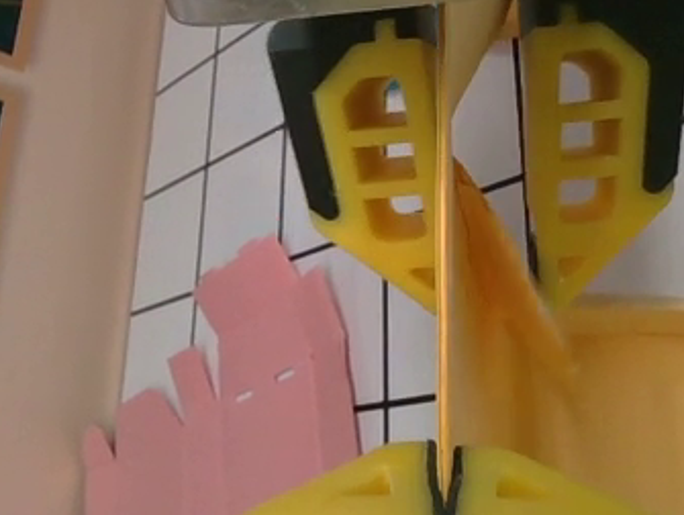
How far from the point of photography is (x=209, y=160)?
0.636 m

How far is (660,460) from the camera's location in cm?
24.7

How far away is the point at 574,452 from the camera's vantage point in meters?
0.250

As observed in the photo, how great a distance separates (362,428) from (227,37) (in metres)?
0.359

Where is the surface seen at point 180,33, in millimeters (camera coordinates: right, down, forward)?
(-143, -200, 726)

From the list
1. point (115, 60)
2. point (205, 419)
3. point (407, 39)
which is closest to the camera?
point (407, 39)

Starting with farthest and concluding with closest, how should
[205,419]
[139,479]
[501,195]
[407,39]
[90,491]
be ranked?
1. [90,491]
2. [139,479]
3. [205,419]
4. [501,195]
5. [407,39]

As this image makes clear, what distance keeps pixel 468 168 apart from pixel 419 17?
289mm

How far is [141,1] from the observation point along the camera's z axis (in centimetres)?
79.3

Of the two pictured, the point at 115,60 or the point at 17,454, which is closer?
the point at 17,454

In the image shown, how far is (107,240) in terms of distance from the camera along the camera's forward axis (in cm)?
72.1

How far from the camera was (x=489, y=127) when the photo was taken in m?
0.413

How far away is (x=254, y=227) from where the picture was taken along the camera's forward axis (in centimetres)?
56.6

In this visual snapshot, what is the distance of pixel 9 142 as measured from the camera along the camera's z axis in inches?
27.02

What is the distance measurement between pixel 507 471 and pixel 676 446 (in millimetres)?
190

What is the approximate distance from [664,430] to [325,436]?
0.796 ft

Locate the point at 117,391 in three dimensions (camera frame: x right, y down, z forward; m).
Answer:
(-0.181, 0.107, 0.692)

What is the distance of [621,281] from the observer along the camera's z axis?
0.336 m

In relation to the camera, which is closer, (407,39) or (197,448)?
(407,39)

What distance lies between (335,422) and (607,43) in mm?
351

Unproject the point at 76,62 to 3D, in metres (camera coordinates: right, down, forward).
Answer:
(-0.235, -0.175, 0.737)

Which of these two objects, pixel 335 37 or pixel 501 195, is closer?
pixel 335 37
